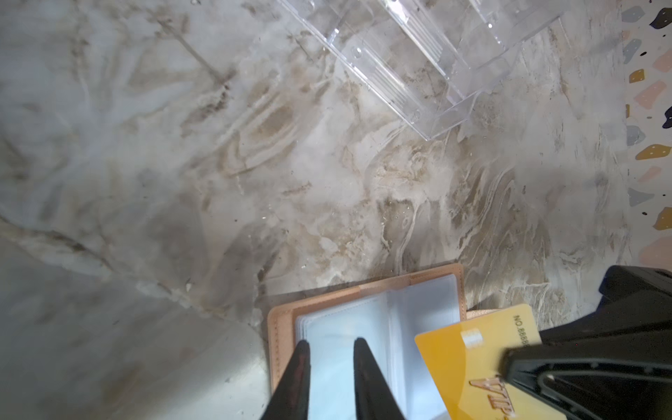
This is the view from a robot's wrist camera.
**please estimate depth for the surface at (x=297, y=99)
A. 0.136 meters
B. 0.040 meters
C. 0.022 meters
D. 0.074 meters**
A. 0.136 meters

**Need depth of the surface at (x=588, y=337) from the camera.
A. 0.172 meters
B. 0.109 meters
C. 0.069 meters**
B. 0.109 meters

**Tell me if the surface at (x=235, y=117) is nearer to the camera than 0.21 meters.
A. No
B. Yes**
B. Yes

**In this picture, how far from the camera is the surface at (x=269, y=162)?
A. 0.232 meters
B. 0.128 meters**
B. 0.128 meters

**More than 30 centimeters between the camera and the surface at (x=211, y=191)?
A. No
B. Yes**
A. No

